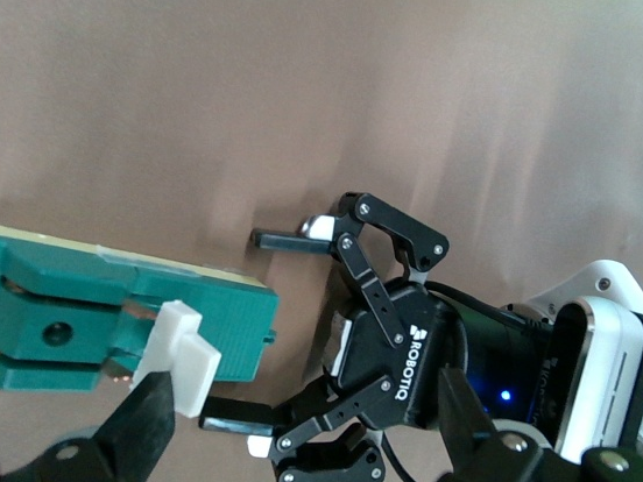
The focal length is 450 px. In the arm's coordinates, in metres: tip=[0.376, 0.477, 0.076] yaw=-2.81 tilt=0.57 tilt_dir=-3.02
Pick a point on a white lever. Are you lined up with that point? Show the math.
White lever: pixel (184, 358)
Going straight down, the gripper lands at: (252, 323)
Gap right in the image ≈ -0.040 m
Gap up in the image ≈ 0.017 m (as if seen from straight overhead; perspective puts the point's pixel below the landing spot)
Image right, in the arm's axes = (cos(yaw), sin(yaw)) = (cos(-2.81), sin(-2.81)) = (-0.946, -0.326)
Image up, in the arm's axes = (-sin(yaw), cos(yaw)) = (0.326, -0.946)
Move = gap right × image right + gap up × image up = -0.040 × (-0.946, -0.326) + 0.017 × (0.326, -0.946) = (0.043, -0.003) m
Goal = tip + move = (0.376, 0.477) + (0.043, -0.003) = (0.419, 0.474) m
Distance to move = √(0.043² + (-0.003)²) = 0.043 m
Lined up (within 0.02 m)? 0.043 ≥ 0.02, so no
